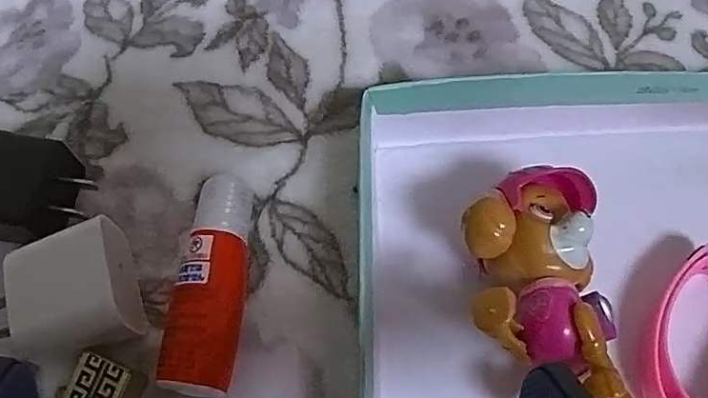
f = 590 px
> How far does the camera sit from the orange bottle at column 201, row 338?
17.3 cm
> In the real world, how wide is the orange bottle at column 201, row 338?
2.3 cm
